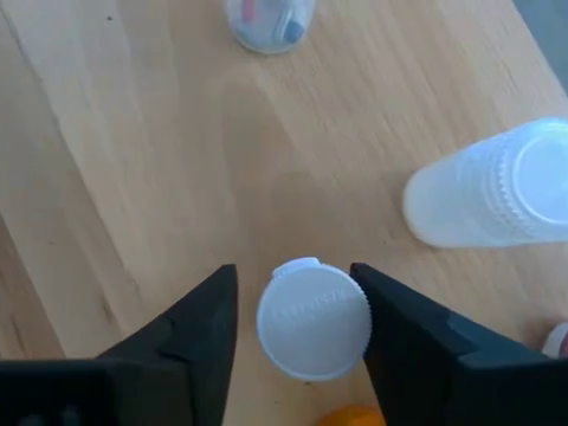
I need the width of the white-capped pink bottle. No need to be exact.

Roughly 3 cm.

